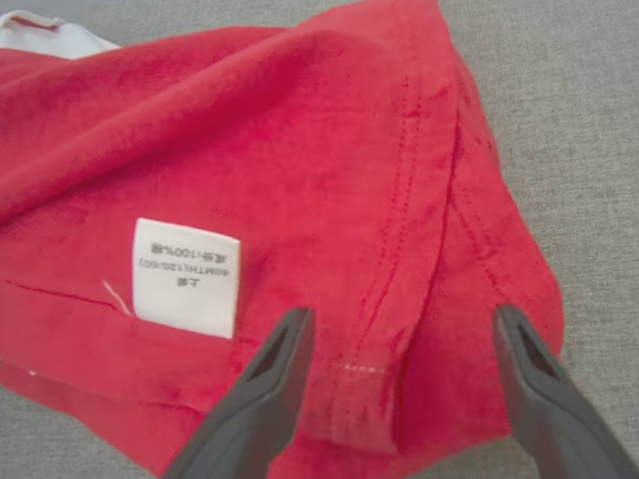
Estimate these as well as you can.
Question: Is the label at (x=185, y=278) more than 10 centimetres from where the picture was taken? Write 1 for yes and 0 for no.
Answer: 1

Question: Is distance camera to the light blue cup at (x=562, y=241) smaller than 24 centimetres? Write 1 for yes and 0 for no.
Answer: Can't see any light blue cup

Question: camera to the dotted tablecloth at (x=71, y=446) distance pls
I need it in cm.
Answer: Not found

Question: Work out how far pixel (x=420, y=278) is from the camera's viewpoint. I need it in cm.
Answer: 13.0 centimetres

